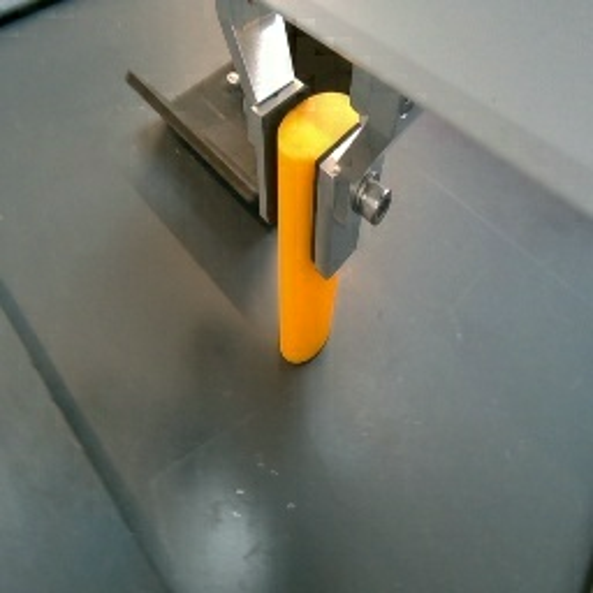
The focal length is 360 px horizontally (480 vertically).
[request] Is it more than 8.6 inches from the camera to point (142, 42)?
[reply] yes
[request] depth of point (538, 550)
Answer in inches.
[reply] The depth is 6.5 inches.
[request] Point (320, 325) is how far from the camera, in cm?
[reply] 18.7 centimetres or so.
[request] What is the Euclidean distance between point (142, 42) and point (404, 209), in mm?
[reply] Roughly 253 millimetres in a straight line.
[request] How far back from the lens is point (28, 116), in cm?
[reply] About 26.9 centimetres.
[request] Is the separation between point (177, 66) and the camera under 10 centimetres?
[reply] no
